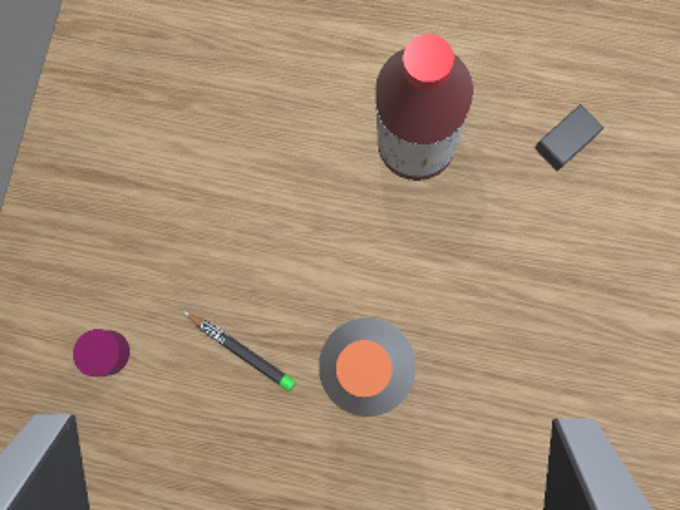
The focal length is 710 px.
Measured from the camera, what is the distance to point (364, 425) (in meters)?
0.561

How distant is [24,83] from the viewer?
134.6 cm

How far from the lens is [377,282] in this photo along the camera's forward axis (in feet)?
1.888

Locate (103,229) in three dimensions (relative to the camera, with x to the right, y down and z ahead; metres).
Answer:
(-0.197, -0.021, 0.597)

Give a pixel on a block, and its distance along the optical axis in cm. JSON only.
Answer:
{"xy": [569, 138], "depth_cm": 55.9}

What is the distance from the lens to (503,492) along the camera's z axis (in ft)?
1.795

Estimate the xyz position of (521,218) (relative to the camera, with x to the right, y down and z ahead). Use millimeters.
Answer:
(147, -30, 575)

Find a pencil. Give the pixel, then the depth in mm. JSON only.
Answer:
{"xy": [244, 351], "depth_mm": 566}

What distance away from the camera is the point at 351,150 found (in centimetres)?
59.2

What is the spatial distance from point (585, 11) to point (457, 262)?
0.792ft

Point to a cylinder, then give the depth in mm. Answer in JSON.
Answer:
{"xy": [101, 353], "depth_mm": 559}

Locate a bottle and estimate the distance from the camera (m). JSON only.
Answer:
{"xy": [366, 366], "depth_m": 0.384}

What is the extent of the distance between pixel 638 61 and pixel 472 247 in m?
0.211

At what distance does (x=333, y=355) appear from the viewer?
421 mm

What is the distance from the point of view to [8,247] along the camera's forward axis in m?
0.600

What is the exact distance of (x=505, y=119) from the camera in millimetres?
587
